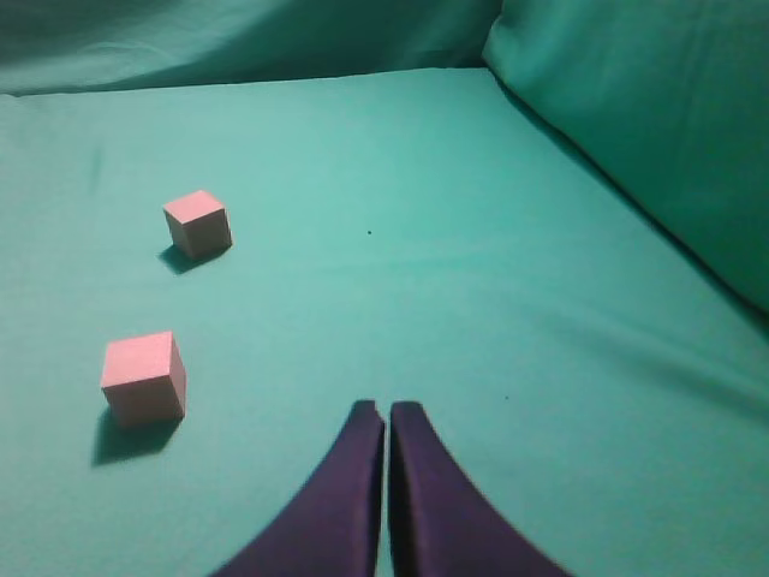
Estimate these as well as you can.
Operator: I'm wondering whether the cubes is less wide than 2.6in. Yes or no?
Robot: Yes
